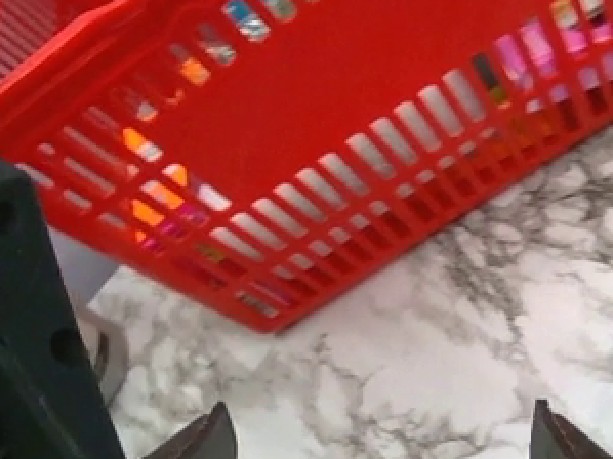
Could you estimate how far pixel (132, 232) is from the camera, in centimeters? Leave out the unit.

44.9

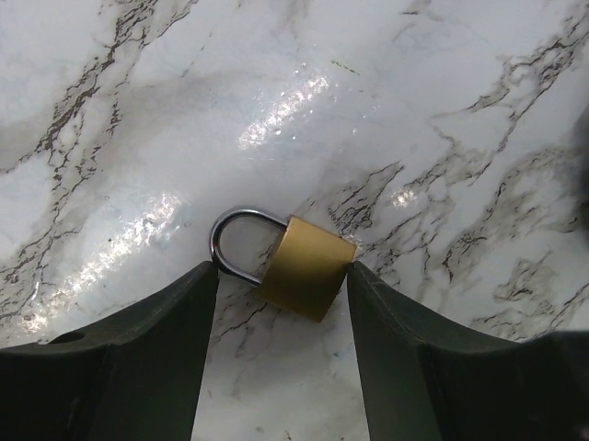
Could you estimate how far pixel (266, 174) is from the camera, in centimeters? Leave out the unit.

15.2

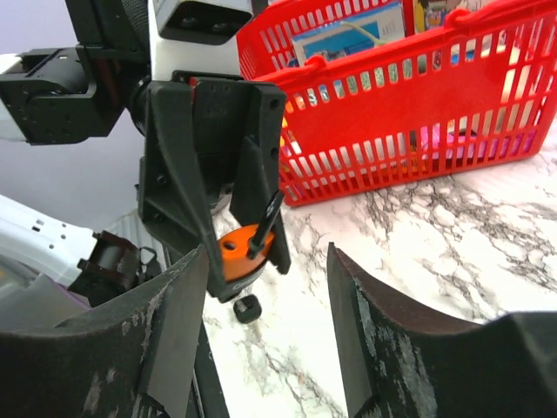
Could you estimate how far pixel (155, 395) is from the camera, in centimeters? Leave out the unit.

8.6

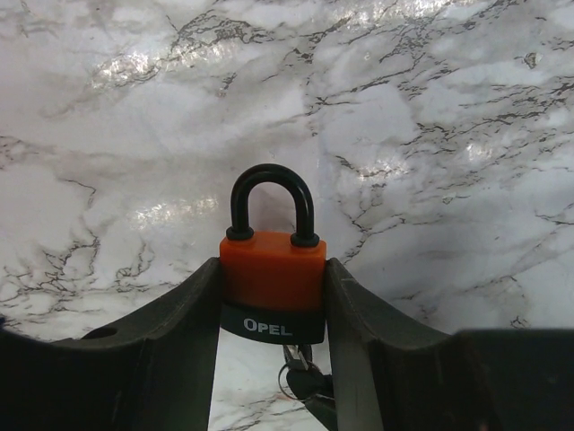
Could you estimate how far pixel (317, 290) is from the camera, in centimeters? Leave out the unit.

13.5

